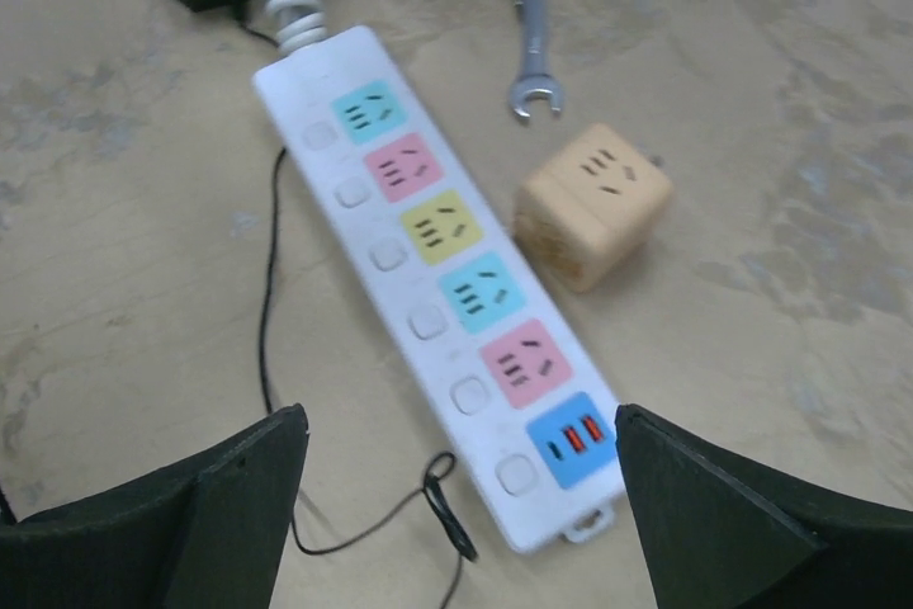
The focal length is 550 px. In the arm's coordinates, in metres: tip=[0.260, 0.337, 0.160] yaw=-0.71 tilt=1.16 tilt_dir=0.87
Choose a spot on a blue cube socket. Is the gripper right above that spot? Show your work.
Blue cube socket: at (568, 432)
Going straight down, the gripper lands at: (472, 451)
Offset right in the picture ≈ 0.045 m
Offset up in the picture ≈ 0.008 m
Picture right, in the arm's axes = (cos(yaw), sin(yaw)) = (cos(-0.71), sin(-0.71)) = (0.758, -0.652)
Picture up, in the arm's axes = (-sin(yaw), cos(yaw)) = (0.652, 0.758)
Move = offset right × picture right + offset up × picture up = 0.045 × (0.758, -0.652) + 0.008 × (0.652, 0.758) = (0.039, -0.023) m
Goal = tip + move = (0.260, 0.337) + (0.039, -0.023) = (0.299, 0.314) m
Distance to move = √(0.039² + (-0.023)²) = 0.045 m
Lined up (within 0.02 m)? 0.045 ≥ 0.02, so no
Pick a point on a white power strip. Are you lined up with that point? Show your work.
White power strip: at (520, 396)
Going straight down, the gripper lands at: (472, 451)
Offset right in the picture ≈ 0.023 m
Offset up in the picture ≈ 0.025 m
Picture right, in the arm's axes = (cos(yaw), sin(yaw)) = (cos(-0.71), sin(-0.71)) = (0.758, -0.652)
Picture up, in the arm's axes = (-sin(yaw), cos(yaw)) = (0.652, 0.758)
Move = offset right × picture right + offset up × picture up = 0.023 × (0.758, -0.652) + 0.025 × (0.652, 0.758) = (0.034, 0.004) m
Goal = tip + move = (0.260, 0.337) + (0.034, 0.004) = (0.294, 0.341) m
Distance to move = √(0.034² + 0.004²) = 0.034 m
Lined up (within 0.02 m)? 0.034 ≥ 0.02, so no
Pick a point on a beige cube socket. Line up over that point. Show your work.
Beige cube socket: at (591, 199)
Going straight down, the gripper lands at: (472, 451)
Offset right in the picture ≈ 0.058 m
Offset up in the picture ≈ 0.112 m
Picture right, in the arm's axes = (cos(yaw), sin(yaw)) = (cos(-0.71), sin(-0.71)) = (0.758, -0.652)
Picture up, in the arm's axes = (-sin(yaw), cos(yaw)) = (0.652, 0.758)
Move = offset right × picture right + offset up × picture up = 0.058 × (0.758, -0.652) + 0.112 × (0.652, 0.758) = (0.117, 0.047) m
Goal = tip + move = (0.260, 0.337) + (0.117, 0.047) = (0.377, 0.384) m
Distance to move = √(0.117² + 0.047²) = 0.126 m
Already lined up (within 0.02 m)? 0.126 ≥ 0.02, so no
